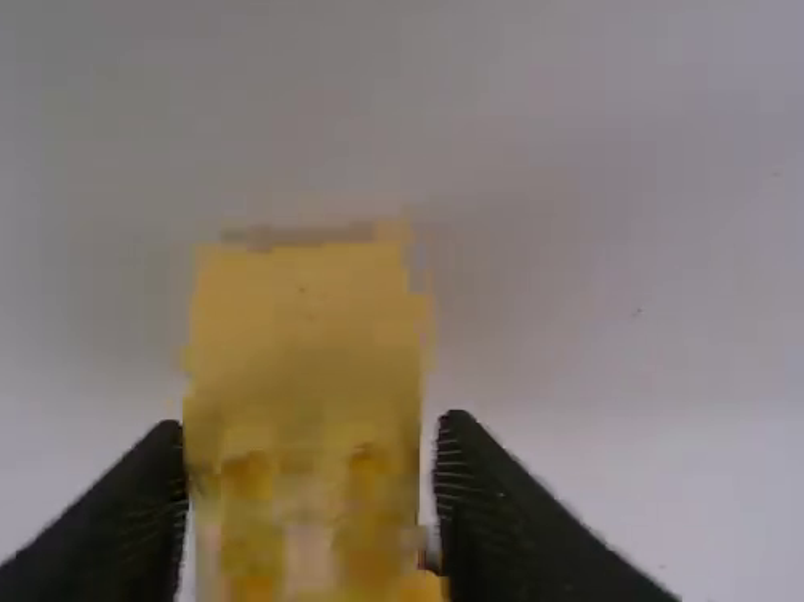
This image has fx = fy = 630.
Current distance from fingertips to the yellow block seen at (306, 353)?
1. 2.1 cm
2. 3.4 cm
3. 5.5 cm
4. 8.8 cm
1
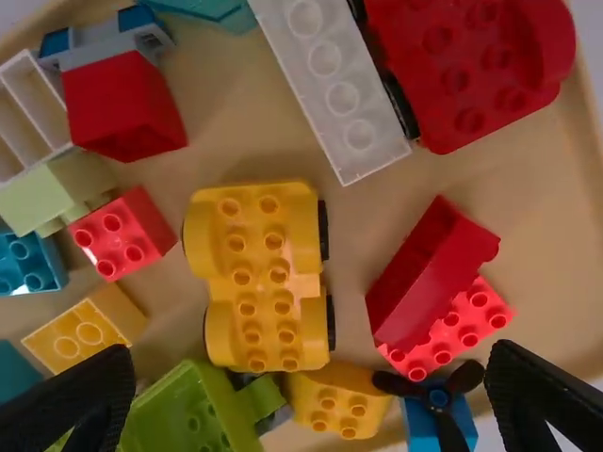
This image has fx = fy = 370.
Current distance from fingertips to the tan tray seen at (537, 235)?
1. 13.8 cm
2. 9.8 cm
1
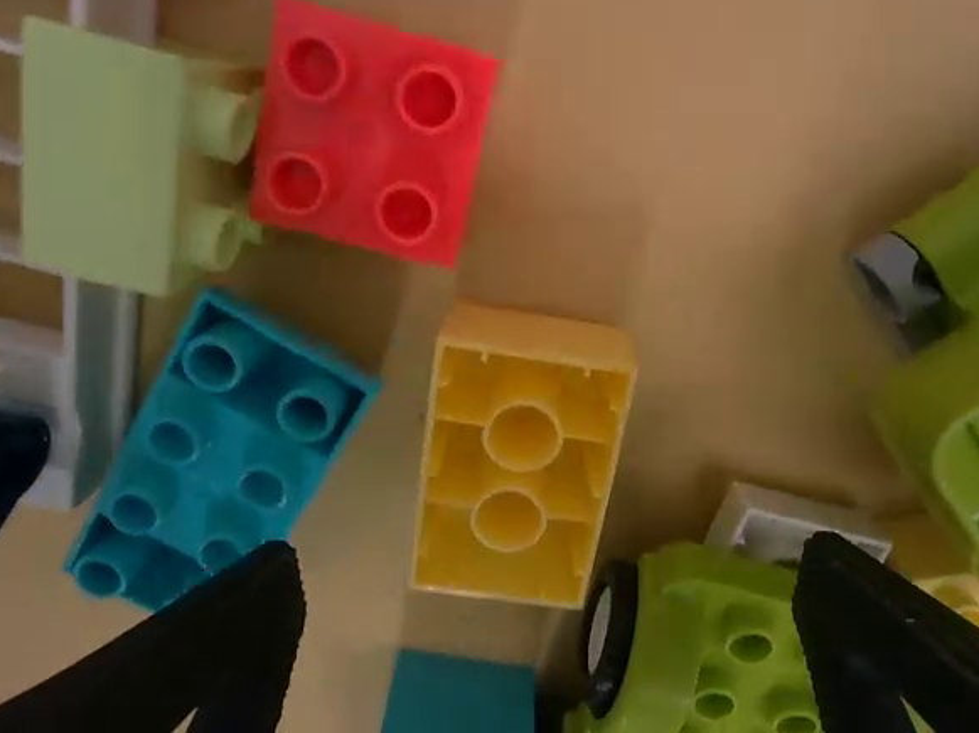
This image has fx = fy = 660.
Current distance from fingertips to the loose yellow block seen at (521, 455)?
2.3 cm
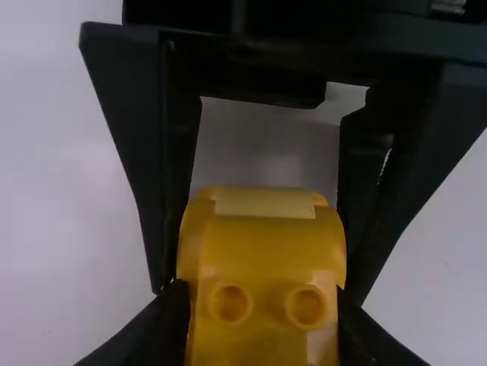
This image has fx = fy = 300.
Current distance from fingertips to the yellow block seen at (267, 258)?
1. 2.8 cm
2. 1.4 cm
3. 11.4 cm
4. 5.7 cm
1
